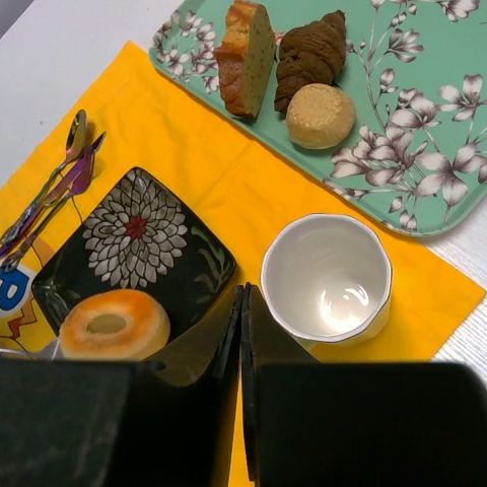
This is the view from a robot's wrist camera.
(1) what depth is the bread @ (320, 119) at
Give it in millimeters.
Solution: around 368 mm
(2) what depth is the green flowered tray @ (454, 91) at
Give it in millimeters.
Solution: around 371 mm
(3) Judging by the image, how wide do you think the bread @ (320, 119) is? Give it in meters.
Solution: around 0.063 m
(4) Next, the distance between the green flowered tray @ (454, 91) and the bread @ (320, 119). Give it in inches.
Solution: around 5.1 in
